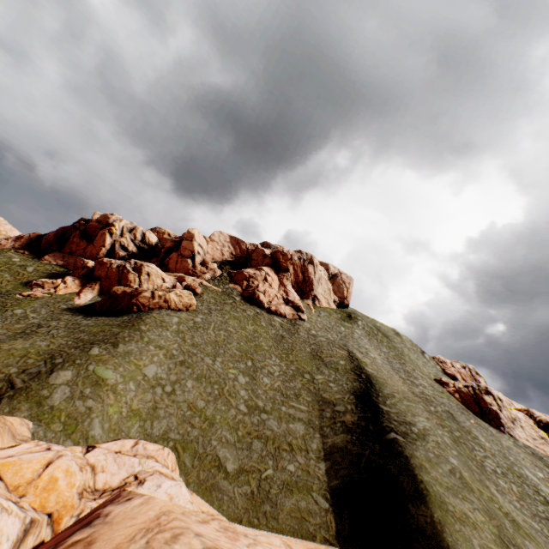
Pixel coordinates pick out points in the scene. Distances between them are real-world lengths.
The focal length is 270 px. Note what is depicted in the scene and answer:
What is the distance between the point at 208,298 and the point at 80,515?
3304 cm

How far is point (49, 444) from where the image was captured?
1140 centimetres

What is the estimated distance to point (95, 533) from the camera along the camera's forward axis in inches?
241

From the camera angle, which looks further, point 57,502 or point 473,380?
point 473,380

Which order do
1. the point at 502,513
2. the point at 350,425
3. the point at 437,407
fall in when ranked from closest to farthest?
the point at 502,513, the point at 350,425, the point at 437,407

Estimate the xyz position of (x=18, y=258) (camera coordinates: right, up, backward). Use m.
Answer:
(-38.92, 2.41, -41.72)

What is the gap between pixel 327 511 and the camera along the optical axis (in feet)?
55.5

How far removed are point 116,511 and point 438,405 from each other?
43.9 metres

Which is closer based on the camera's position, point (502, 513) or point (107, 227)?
point (502, 513)

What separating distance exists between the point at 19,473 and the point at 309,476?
55.0 ft

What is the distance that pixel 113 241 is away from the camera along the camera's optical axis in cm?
4922

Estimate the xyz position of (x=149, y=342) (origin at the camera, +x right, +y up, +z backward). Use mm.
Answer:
(-12206, -6669, -26844)

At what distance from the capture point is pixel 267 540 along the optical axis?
8.22m

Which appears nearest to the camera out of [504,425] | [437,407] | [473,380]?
[437,407]

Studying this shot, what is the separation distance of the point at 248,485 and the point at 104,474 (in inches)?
397

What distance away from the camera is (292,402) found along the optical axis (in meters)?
27.2

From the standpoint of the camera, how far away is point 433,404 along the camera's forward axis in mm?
38656

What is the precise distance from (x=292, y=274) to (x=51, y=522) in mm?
49862

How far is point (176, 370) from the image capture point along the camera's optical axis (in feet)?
83.6

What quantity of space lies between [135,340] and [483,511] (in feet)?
94.0

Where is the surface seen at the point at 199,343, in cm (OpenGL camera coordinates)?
(-833, -766, -3047)

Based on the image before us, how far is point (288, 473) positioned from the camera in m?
19.4

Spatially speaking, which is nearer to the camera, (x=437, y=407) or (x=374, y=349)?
(x=437, y=407)
